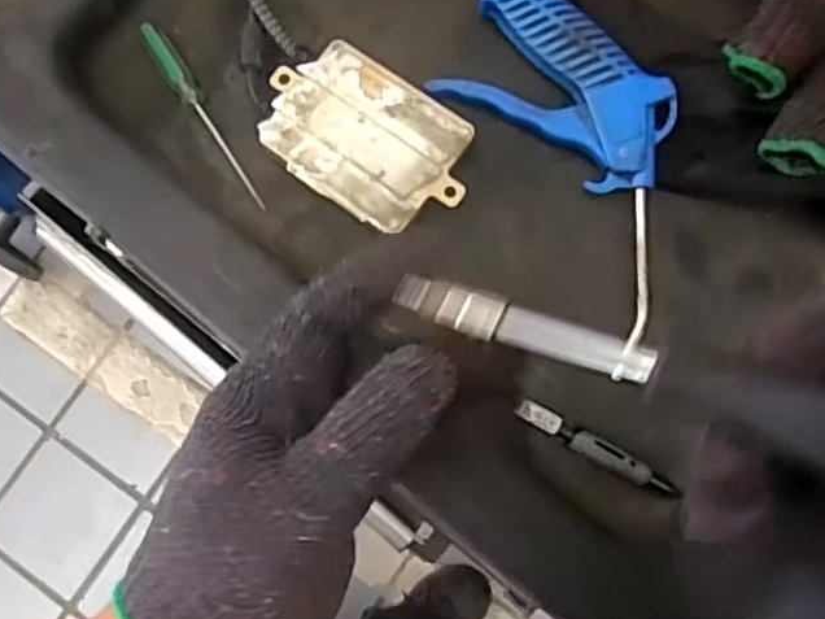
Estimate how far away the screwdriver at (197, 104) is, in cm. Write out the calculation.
Edges: (150, 23), (262, 209)
Actual size parallel to the image plane ≈ 11.7 cm
Size in the image = sqrt((262 - 150)^2 + (209 - 23)^2) = 217 px
Focal length ≈ 780 px
Distance from the camera = focal length * actual size / size in the image = 780 * 11.7 / 217 = 42.1 cm
